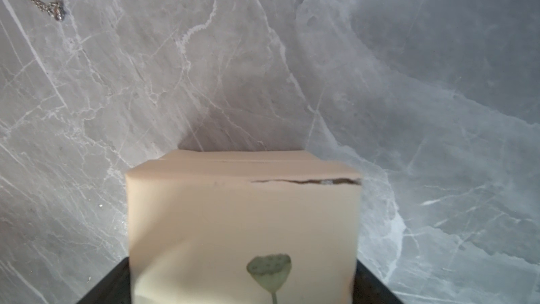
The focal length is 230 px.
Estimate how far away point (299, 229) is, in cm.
8.0
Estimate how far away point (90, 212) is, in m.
0.15
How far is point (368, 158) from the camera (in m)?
0.15
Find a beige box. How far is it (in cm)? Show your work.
Pixel: (243, 225)
Edge pixels: (129, 248), (356, 250)
Size in the image = sqrt((356 - 129)**2 + (250 - 248)**2) = 227 px
True size ~ 8.2 cm
Distance from the camera = focal length * true size / size in the image = 230 * 8.2 / 227 = 8.3 cm
